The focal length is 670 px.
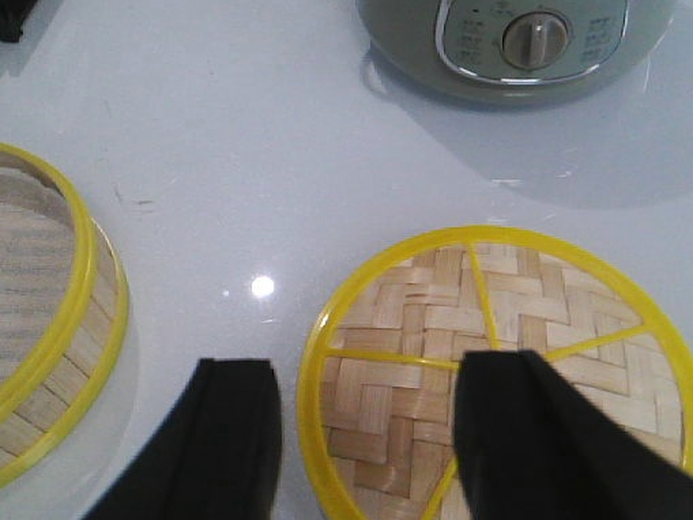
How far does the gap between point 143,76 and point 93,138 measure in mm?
72

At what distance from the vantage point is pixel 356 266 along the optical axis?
443 mm

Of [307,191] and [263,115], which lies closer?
[307,191]

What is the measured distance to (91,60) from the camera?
0.567m

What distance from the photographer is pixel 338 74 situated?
54.0 centimetres

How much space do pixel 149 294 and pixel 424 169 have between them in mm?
209

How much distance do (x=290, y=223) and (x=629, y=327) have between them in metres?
0.224

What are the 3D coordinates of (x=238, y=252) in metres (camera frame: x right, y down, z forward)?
(-0.073, -0.005, 0.454)

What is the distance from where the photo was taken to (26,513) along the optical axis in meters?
0.374

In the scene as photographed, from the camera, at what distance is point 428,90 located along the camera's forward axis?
52.3 centimetres

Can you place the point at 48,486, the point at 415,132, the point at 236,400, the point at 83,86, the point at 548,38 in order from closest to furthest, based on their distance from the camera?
the point at 236,400 < the point at 48,486 < the point at 548,38 < the point at 415,132 < the point at 83,86

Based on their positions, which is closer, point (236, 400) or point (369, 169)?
point (236, 400)

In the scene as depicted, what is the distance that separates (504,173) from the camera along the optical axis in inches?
18.71

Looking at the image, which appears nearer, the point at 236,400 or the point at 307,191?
the point at 236,400

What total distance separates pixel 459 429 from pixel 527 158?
40.3 cm

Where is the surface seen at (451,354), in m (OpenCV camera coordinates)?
(0.057, 0.051, 0.365)

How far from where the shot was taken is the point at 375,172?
19.05 inches

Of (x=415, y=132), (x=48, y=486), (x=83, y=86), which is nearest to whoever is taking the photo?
(x=48, y=486)

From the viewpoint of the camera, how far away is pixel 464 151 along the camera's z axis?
48.8 centimetres

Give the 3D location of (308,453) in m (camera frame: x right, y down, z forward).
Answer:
(-0.020, 0.102, 0.363)

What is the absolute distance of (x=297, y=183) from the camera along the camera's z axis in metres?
0.483

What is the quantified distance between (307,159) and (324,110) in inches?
1.99

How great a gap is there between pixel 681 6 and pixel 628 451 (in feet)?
1.920
